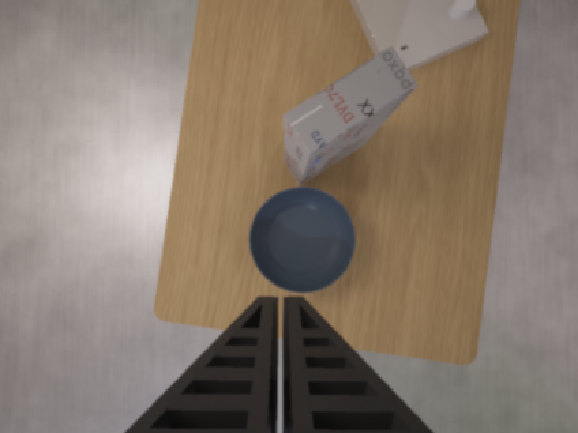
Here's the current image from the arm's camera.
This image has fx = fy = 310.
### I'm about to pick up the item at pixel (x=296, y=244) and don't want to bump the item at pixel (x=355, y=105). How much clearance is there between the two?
About 0.6 centimetres

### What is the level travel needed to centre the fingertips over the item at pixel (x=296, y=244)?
About 2.5 centimetres

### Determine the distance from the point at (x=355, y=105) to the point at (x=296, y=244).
About 16.2 centimetres

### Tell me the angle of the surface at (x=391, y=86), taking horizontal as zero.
About 0°

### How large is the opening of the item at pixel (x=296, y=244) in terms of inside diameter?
About 9.8 centimetres

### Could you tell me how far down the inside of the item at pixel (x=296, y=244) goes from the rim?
About 2.9 centimetres

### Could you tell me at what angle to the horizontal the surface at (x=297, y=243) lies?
About 0°

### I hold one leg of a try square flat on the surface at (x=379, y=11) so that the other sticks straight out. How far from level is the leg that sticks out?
About 90°

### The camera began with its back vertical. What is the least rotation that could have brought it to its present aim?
About 87°

